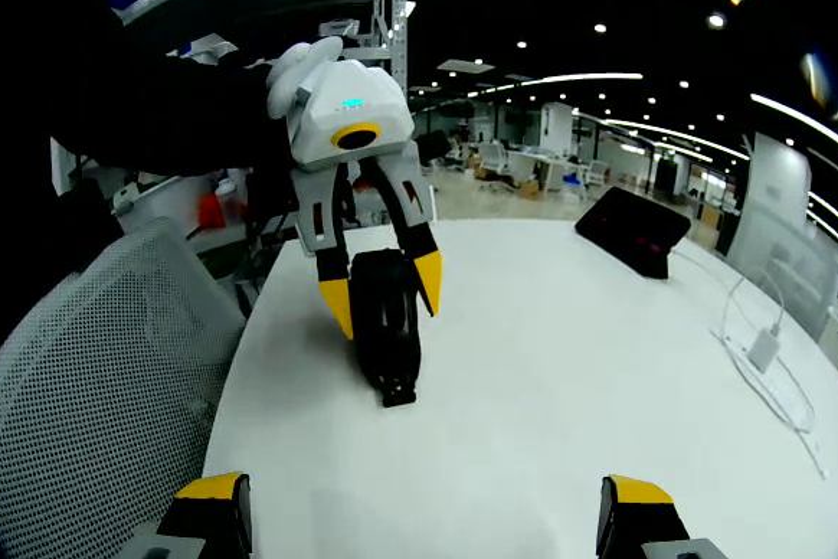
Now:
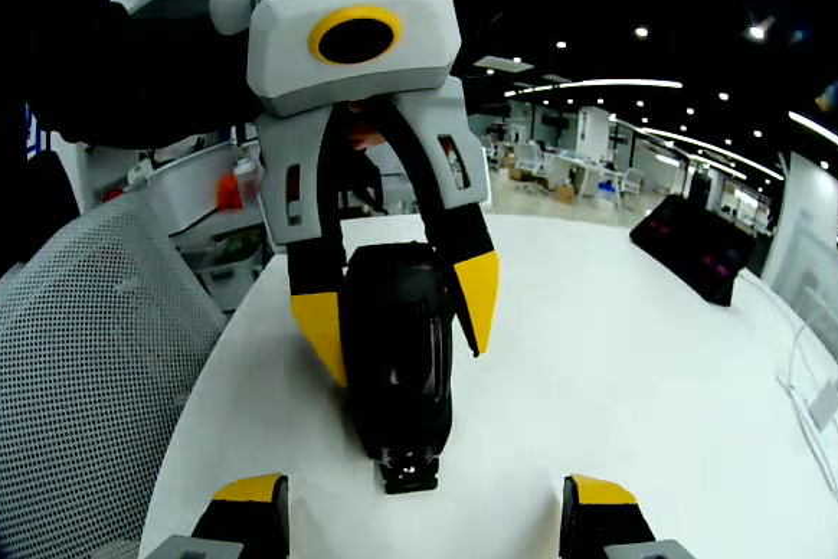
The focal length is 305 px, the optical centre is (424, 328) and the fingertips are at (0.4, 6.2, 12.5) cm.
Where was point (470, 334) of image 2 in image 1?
[427, 302]
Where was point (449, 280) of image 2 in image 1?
[412, 269]
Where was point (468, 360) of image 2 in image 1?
[428, 318]
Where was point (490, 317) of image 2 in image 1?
[438, 291]
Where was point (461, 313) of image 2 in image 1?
[421, 289]
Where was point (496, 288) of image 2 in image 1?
[440, 273]
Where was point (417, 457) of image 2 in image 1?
[401, 381]
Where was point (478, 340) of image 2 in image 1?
[432, 306]
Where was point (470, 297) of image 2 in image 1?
[424, 279]
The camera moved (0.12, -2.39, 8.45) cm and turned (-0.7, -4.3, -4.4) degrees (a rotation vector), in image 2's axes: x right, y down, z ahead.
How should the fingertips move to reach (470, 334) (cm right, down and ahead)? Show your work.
Same point in image 1: (427, 302)
Lens distortion: small
With the camera's turn undone = (427, 302) rotated by (0.7, 4.3, 4.4) degrees = (452, 299)
Parallax in y = 299 - 334 = -35 px
Pixels from centre = 299 - 328 = -29 px
Depth = (focal length × move down - pixels from centre × move ahead) / parallax = (305 × (-2.39) - (-29) × 8.45) / (-35) = (-728.95 - (-245.05)) / (-35) = -483.9 / (-35) = 13.8 cm
Right of the camera = (x - centre x) × depth / focal length = (470 - 424) × 13.8 / 305 = 2.1 cm
Down from the camera = (y - centre y) × depth / focal length = (334 - 328) × 13.8 / 305 = 0.3 cm
From the fingertips = (right, down, depth) - fingertips = (2.1, 0.3, 13.8) - (0.4, 6.2, 12.5) = (1.7, -5.9, 1.3) cm
Is that point where the fingertips would close? no
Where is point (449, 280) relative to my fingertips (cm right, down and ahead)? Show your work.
Same point in image 1: (412, 269)
Lens distortion: small
With the camera's turn undone = (412, 269) rotated by (0.7, 4.3, 4.4) degrees = (440, 265)
Parallax in y = 265 - 280 = -15 px
Pixels from centre = 265 - 328 = -63 px
Depth = (focal length × move down - pixels from centre × move ahead) / parallax = (305 × (-2.39) - (-63) × 8.45) / (-15) = (-728.95 - (-532.35)) / (-15) = -196.6 / (-15) = 13.1 cm
Right of the camera = (x - centre x) × depth / focal length = (449 - 424) × 13.1 / 305 = 1.1 cm
Down from the camera = (y - centre y) × depth / focal length = (280 - 328) × 13.1 / 305 = -2.1 cm
From the fingertips = (right, down, depth) - fingertips = (1.1, -2.1, 13.1) - (0.4, 6.2, 12.5) = (0.7, -8.3, 0.6) cm
Is that point where the fingertips would close? no
